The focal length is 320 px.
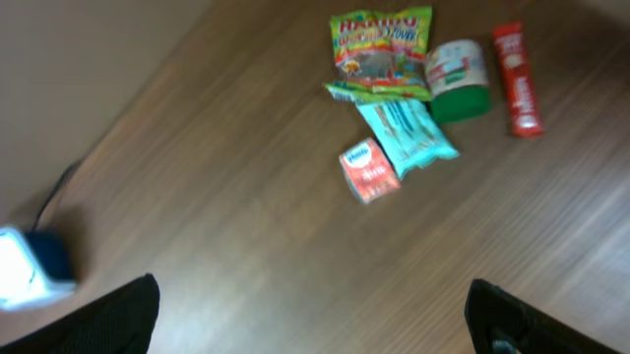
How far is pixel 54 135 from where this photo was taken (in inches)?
19.16

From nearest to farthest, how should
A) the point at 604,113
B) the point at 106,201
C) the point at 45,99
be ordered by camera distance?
the point at 604,113 → the point at 45,99 → the point at 106,201

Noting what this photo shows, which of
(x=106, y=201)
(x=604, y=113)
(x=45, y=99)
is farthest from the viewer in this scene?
(x=106, y=201)

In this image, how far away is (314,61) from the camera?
0.485 meters

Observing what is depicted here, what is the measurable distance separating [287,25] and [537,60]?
0.357 meters

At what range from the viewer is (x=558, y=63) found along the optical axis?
410 millimetres

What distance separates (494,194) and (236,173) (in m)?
0.361

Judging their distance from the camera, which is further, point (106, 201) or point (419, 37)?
point (106, 201)

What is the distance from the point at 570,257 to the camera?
382 mm

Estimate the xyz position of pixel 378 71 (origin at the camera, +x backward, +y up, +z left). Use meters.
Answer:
(-0.445, 0.146, -0.093)

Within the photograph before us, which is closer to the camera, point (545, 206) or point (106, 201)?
point (545, 206)

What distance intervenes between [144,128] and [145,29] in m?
0.156

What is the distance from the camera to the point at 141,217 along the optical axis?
52.0 cm

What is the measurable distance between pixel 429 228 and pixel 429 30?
0.915 ft

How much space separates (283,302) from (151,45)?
444 mm

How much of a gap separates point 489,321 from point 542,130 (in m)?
0.417

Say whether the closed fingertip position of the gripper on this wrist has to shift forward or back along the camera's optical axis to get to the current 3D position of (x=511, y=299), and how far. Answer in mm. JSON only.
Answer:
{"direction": "back", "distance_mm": 19}

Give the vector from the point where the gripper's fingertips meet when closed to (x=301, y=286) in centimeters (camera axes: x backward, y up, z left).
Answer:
(-35.4, -12.1, 1.4)

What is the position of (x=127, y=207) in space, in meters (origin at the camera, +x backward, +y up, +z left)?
(-0.527, -0.053, 0.307)

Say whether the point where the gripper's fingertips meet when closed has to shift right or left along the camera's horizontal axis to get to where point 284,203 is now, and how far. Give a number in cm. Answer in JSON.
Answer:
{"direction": "left", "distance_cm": 3.9}

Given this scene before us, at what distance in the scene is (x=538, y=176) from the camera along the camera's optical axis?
39.9cm

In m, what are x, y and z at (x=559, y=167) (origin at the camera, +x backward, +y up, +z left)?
(-0.396, 0.010, -0.310)

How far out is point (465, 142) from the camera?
42.4 centimetres

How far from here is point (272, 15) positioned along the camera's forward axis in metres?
0.510

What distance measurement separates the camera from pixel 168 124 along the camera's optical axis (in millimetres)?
528

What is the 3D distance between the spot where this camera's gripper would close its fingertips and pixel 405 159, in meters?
0.344

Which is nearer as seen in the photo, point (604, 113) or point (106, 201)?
point (604, 113)
